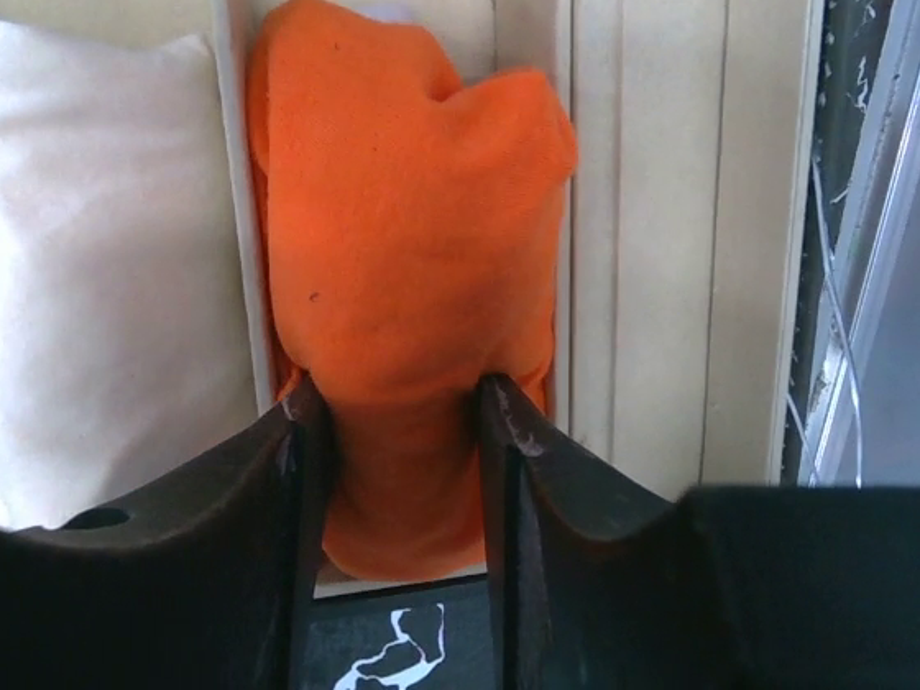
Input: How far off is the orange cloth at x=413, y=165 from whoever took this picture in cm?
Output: About 12.6 cm
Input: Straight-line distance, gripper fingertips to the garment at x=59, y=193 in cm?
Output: About 7.4 cm
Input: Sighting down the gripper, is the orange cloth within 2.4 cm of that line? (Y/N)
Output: N
